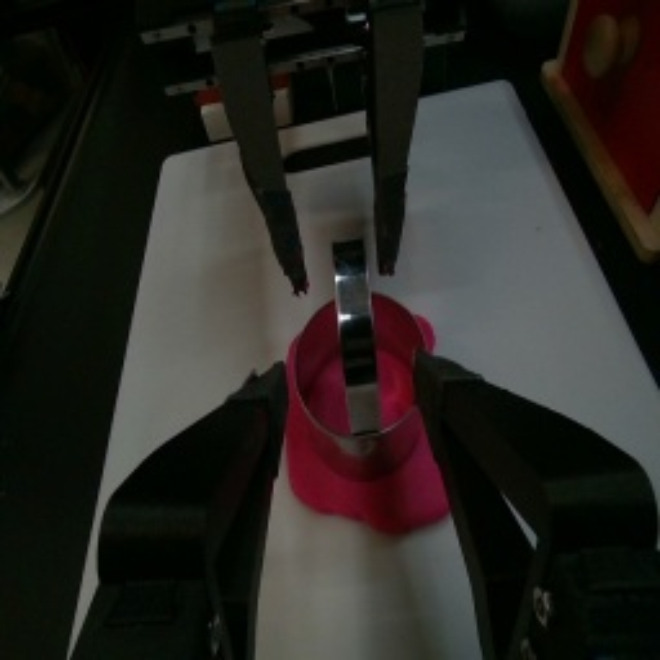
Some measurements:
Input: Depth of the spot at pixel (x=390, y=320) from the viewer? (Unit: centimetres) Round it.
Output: around 20cm
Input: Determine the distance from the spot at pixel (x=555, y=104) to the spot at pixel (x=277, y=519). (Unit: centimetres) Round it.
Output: around 28cm
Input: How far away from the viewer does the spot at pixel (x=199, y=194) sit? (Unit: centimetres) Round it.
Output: around 32cm
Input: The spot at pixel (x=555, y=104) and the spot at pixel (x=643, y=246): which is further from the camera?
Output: the spot at pixel (x=555, y=104)
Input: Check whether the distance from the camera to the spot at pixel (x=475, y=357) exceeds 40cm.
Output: no
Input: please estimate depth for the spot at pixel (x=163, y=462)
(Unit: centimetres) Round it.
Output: around 8cm
